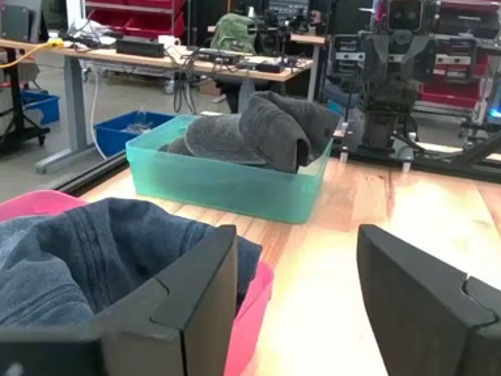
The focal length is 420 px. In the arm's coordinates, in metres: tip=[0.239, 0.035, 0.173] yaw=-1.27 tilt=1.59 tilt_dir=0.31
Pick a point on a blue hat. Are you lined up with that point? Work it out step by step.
Blue hat: pixel (62, 267)
Spot straight below the gripper: below the picture
Offset right in the picture: about -0.108 m
Offset up in the picture: about 0.094 m
Picture right, in the arm's axes = (cos(yaw), sin(yaw)) = (cos(-1.27), sin(-1.27)) = (0.296, -0.955)
Picture up, in the arm's axes = (-sin(yaw), cos(yaw)) = (0.955, 0.296)
Move = offset right * picture right + offset up * picture up = -0.108 * (0.296, -0.955) + 0.094 * (0.955, 0.296) = (0.058, 0.131) m
Goal = tip + move = (0.239, 0.035) + (0.058, 0.131) = (0.297, 0.166) m
Distance to move = sqrt(0.058^2 + 0.131^2) = 0.143 m
Lined up (within 0.02 m)? 0.143 >= 0.02, so no
